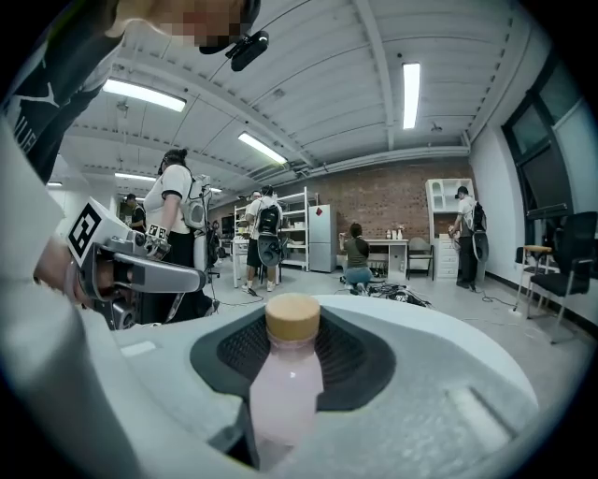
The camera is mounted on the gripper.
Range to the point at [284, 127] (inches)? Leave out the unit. 90.2
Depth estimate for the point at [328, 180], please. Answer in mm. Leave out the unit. 3577
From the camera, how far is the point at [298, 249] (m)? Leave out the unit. 3.935
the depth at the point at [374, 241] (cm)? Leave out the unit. 262.5
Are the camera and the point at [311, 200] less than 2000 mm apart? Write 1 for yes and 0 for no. 0
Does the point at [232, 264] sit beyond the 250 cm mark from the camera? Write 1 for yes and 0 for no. 1
